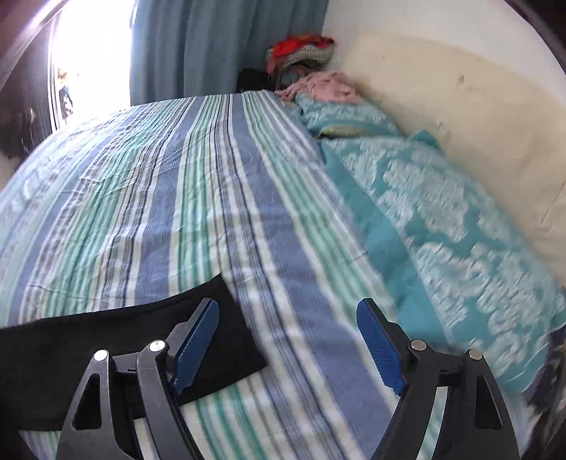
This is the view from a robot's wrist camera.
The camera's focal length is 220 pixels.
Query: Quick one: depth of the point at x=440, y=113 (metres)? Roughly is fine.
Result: Relative to the camera, the point at x=440, y=113 sits at a depth of 0.48 metres.
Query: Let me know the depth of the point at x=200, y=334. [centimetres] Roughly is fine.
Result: Seen from the camera, the point at x=200, y=334 lies at a depth of 9 centimetres.
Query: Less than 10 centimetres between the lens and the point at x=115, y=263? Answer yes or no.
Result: no
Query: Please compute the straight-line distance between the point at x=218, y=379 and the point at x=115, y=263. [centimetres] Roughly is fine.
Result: Measured point to point, the point at x=218, y=379 and the point at x=115, y=263 are 24 centimetres apart.
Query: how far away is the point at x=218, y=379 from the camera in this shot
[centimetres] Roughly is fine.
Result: From where the picture was taken, the point at x=218, y=379 is about 19 centimetres away.
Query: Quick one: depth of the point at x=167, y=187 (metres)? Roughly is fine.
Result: The point at x=167, y=187 has a depth from the camera of 0.40 metres.
